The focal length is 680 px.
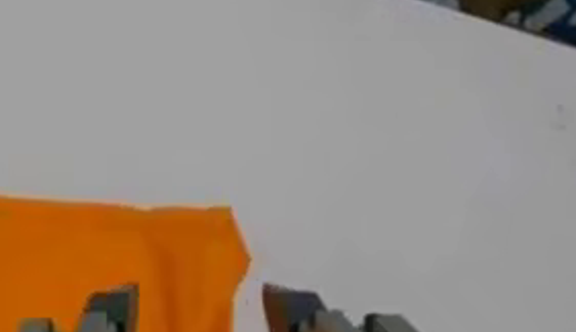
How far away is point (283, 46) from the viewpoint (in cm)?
54.9

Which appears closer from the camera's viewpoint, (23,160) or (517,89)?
(23,160)

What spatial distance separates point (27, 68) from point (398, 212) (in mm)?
261

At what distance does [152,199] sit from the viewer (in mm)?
381

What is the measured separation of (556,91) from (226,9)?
1.158 ft

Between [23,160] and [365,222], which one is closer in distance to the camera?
[23,160]

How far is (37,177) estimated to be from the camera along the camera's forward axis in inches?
13.89

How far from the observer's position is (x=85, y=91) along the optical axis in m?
0.41

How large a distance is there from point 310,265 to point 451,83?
28.9 centimetres

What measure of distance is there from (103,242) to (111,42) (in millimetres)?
170

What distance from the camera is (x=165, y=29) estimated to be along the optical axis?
19.38 inches

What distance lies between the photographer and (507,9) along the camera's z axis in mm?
2290

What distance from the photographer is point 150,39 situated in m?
0.47

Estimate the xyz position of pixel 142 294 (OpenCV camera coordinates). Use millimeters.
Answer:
(-73, 64, 334)

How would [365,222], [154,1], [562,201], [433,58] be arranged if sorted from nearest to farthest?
[365,222]
[154,1]
[562,201]
[433,58]

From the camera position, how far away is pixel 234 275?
0.36 metres

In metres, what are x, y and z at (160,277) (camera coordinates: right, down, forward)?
(-0.066, 0.057, 0.344)

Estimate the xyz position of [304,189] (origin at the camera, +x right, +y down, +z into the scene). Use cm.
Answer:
(0.9, 1.5, 44.6)

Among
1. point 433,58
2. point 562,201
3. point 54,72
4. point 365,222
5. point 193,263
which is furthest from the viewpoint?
point 433,58

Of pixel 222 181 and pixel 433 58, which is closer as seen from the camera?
pixel 222 181

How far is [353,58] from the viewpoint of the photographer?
1.913 ft

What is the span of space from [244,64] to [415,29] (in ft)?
0.74

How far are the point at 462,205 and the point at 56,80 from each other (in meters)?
0.30
